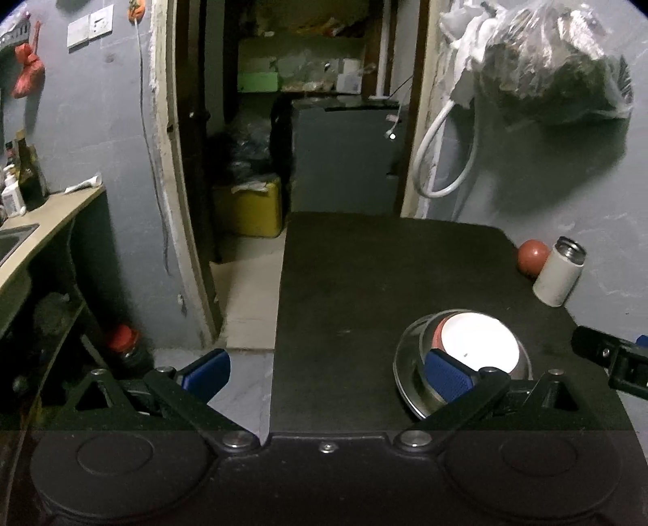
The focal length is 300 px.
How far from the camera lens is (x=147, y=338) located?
3.692 ft

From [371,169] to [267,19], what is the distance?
1303 millimetres

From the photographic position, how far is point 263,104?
167.6 cm

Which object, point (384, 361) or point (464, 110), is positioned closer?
point (384, 361)

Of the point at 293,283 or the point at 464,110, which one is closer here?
the point at 293,283

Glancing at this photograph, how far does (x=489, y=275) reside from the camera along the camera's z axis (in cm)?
47.1

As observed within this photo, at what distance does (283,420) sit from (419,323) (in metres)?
0.181

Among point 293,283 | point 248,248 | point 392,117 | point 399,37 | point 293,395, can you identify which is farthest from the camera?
point 248,248

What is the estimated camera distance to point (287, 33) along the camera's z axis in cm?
143.2

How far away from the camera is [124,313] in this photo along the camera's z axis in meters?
1.026

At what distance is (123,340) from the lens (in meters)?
0.923

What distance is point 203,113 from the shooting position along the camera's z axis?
3.897 feet

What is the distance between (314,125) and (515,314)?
946 mm

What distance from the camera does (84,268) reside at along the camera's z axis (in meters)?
0.867

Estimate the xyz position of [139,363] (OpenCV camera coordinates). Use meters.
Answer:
(-0.732, 0.339, 0.976)

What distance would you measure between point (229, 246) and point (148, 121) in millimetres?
1165

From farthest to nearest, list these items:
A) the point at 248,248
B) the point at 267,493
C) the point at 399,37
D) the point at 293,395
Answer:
the point at 248,248 → the point at 399,37 → the point at 293,395 → the point at 267,493

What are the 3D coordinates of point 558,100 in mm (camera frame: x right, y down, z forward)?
(330, -252, 289)

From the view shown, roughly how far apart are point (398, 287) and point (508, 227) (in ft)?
1.241

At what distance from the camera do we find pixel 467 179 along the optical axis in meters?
0.773

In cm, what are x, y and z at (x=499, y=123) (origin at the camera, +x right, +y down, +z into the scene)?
(41.0, -36.8, 58.6)

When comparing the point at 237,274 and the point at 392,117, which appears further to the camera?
the point at 237,274

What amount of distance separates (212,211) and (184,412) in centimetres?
156.9
